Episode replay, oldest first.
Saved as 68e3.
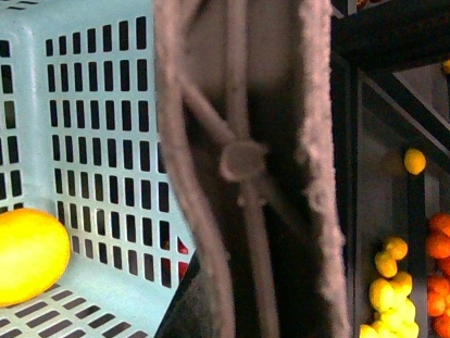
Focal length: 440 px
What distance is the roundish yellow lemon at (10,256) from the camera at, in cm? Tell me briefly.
28.3 cm or so.
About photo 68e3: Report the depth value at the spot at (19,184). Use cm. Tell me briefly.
32.0 cm.
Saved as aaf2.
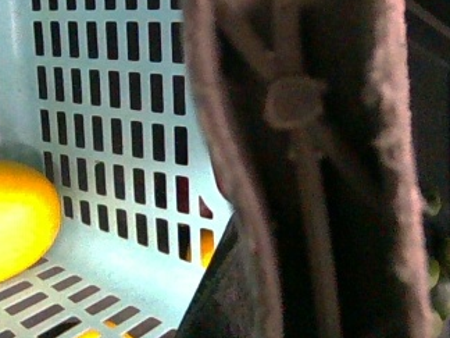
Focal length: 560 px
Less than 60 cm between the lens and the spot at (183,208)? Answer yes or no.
Yes
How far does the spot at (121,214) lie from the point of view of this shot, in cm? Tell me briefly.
The spot at (121,214) sits about 32.3 cm away.
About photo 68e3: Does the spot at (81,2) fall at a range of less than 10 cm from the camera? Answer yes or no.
No
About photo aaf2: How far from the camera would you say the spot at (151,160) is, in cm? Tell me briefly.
It's roughly 29.7 cm from the lens.
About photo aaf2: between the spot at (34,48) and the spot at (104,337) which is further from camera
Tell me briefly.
The spot at (34,48) sits farther back.
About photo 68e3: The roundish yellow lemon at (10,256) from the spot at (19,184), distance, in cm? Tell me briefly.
Looks like 6.2 cm.
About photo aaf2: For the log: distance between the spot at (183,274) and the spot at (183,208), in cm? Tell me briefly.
The distance is about 3.7 cm.
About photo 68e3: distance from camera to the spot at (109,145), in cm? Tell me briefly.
That's 29.5 cm.
